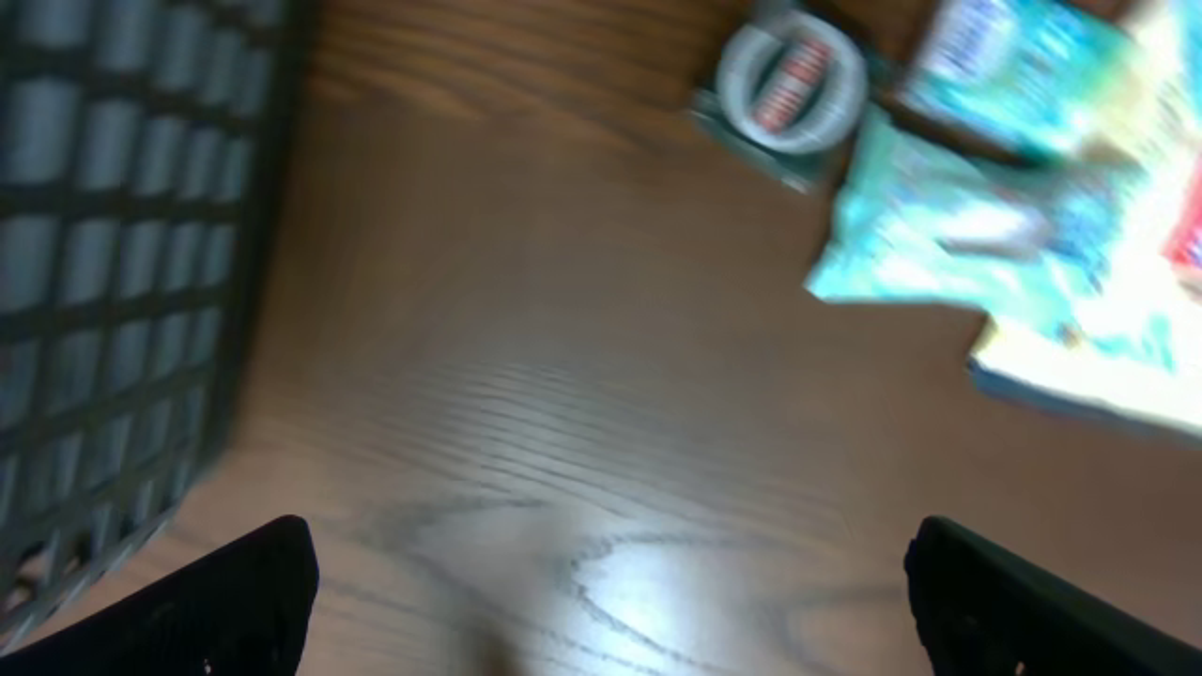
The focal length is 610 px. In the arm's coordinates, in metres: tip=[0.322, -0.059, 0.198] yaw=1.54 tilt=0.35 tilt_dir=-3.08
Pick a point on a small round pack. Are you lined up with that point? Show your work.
Small round pack: at (793, 79)
Where the gripper would land: (617, 362)
Gap right in the image ≈ 0.073 m
Gap up in the image ≈ 0.126 m
Image right, in the arm's axes = (cos(yaw), sin(yaw)) = (cos(1.54), sin(1.54)) = (0.031, 1.000)
Image up, in the arm's axes = (-sin(yaw), cos(yaw)) = (-1.000, 0.031)
Move = gap right * image right + gap up * image up = 0.073 * (0.031, 1.000) + 0.126 * (-1.000, 0.031) = (-0.124, 0.077) m
New position = tip + move = (0.322, -0.059) + (-0.124, 0.077) = (0.198, 0.018) m
Length of the move = sqrt((-0.124)^2 + 0.077^2) = 0.146 m
Lined up (within 0.02 m)? 0.146 >= 0.02, so no
